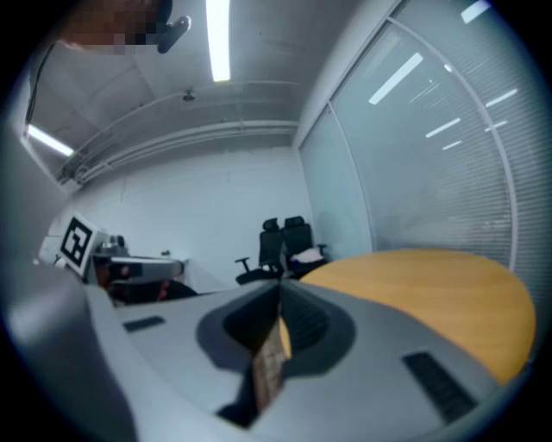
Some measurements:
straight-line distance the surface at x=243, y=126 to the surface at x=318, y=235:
7.2 feet
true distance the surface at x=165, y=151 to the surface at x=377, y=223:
12.4 feet
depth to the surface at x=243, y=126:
6.0 feet
